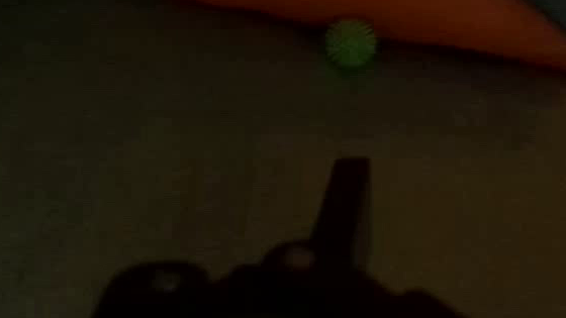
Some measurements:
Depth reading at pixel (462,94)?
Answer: 54.6 centimetres
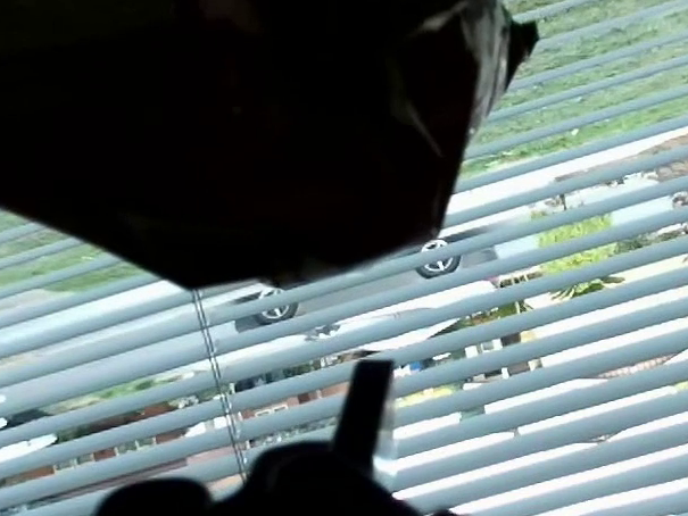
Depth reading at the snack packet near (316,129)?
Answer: 15.7 centimetres
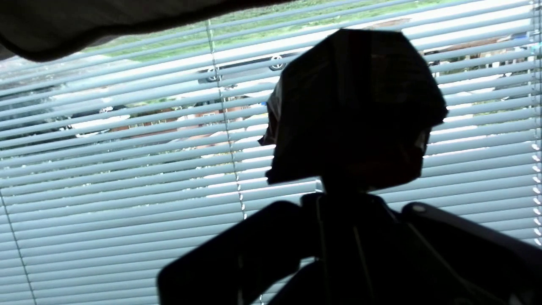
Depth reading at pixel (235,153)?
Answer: 55.3 centimetres
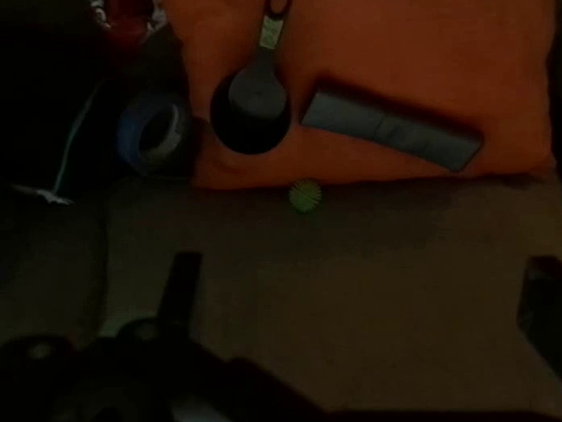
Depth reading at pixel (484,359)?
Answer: 59.0 centimetres
